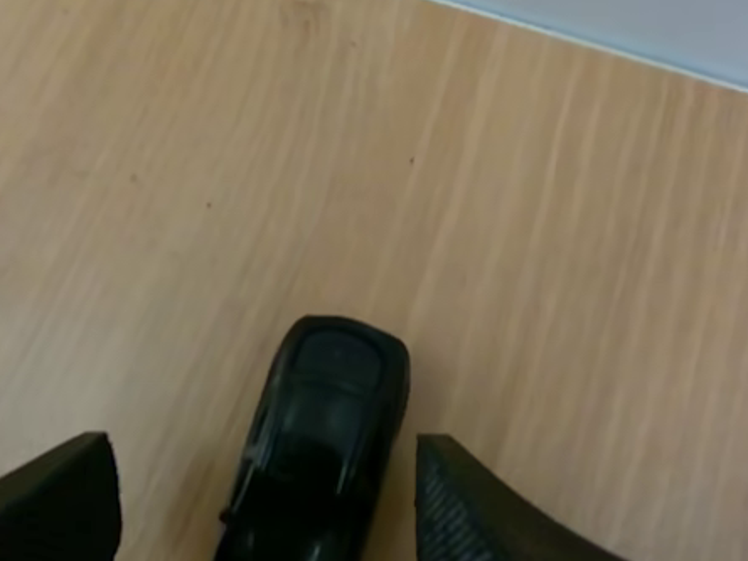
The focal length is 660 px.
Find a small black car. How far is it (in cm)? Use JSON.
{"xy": [305, 521], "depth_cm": 11.8}
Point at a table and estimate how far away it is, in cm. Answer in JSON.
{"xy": [34, 145], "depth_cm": 16.3}
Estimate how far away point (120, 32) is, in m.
0.171
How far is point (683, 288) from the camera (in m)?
0.144
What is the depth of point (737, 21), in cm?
13.9
